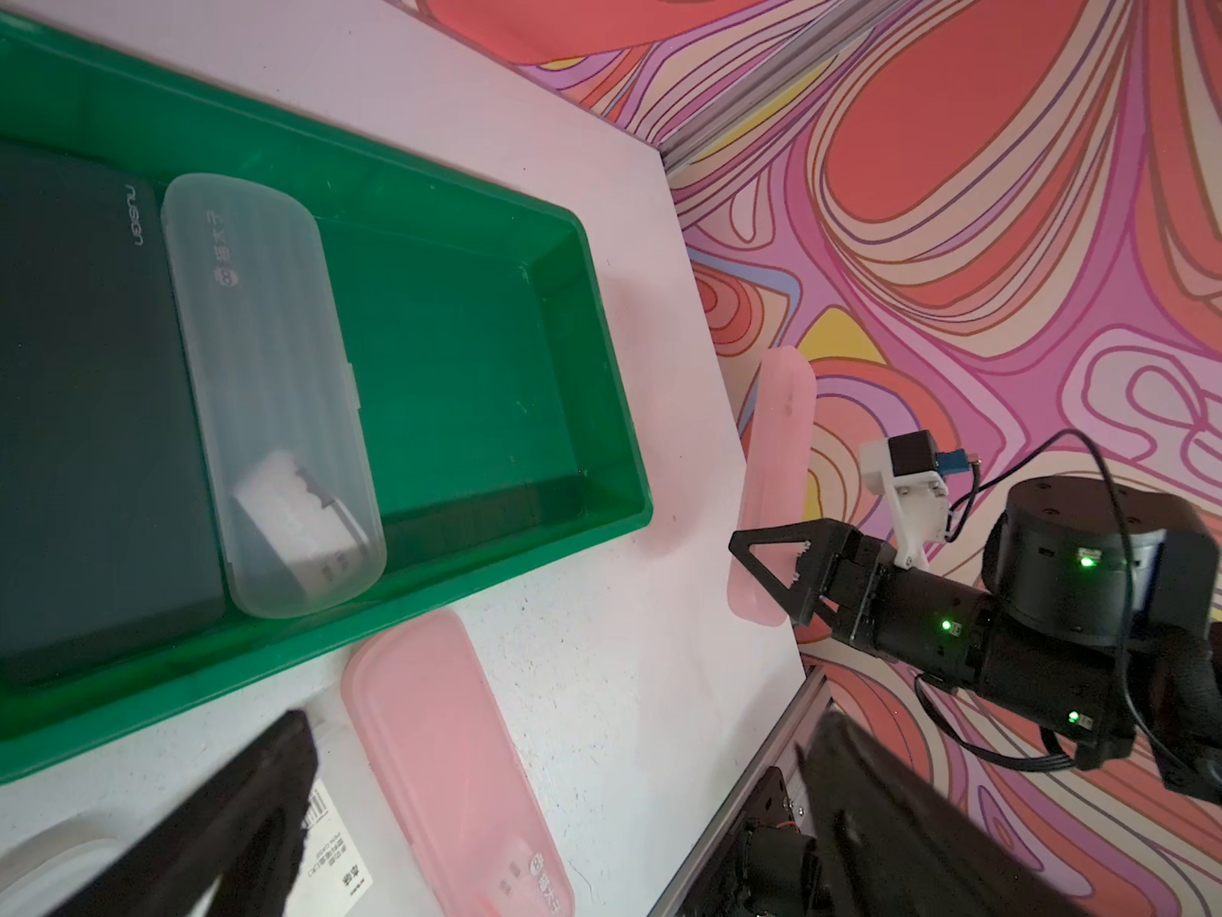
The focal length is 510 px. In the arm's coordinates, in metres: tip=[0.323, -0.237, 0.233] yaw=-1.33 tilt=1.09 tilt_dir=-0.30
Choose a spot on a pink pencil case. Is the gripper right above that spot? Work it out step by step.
Pink pencil case: at (416, 689)
Where the gripper would land: (231, 703)
Error right in the picture ≈ 0.087 m
Error up in the picture ≈ 0.004 m
Picture right, in the arm's axes = (cos(yaw), sin(yaw)) = (cos(-1.33), sin(-1.33)) = (0.238, -0.971)
Picture up, in the arm's axes = (-sin(yaw), cos(yaw)) = (0.971, 0.238)
Move = error right × picture right + error up × picture up = 0.087 × (0.238, -0.971) + 0.004 × (0.971, 0.238) = (0.025, -0.084) m
New position = tip + move = (0.323, -0.237) + (0.025, -0.084) = (0.348, -0.321) m
Length of the move = √(0.025² + (-0.084)²) = 0.088 m
Lined up (within 0.02 m)? 0.088 ≥ 0.02, so no
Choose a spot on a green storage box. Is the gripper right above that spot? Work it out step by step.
Green storage box: at (498, 428)
Where the gripper would land: (231, 703)
Error right in the picture ≈ 0.140 m
Error up in the picture ≈ 0.173 m
Picture right, in the arm's axes = (cos(yaw), sin(yaw)) = (cos(-1.33), sin(-1.33)) = (0.238, -0.971)
Picture up, in the arm's axes = (-sin(yaw), cos(yaw)) = (0.971, 0.238)
Move = error right × picture right + error up × picture up = 0.140 × (0.238, -0.971) + 0.173 × (0.971, 0.238) = (0.201, -0.095) m
New position = tip + move = (0.323, -0.237) + (0.201, -0.095) = (0.524, -0.332) m
Length of the move = √(0.201² + (-0.095)²) = 0.222 m
Lined up (within 0.02 m)? 0.222 ≥ 0.02, so no
